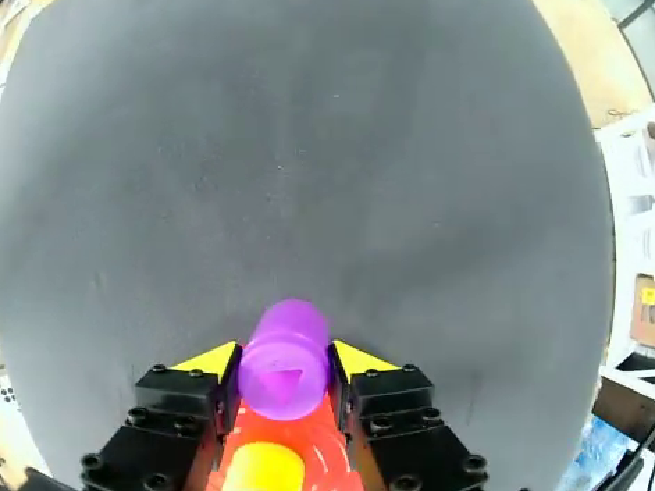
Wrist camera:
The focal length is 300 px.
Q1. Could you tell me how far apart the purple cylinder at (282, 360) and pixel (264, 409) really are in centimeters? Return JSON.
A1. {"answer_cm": 1.9}

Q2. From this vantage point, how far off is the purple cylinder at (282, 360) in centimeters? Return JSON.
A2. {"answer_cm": 8.8}

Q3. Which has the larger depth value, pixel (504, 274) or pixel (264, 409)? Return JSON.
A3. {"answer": "pixel (504, 274)"}

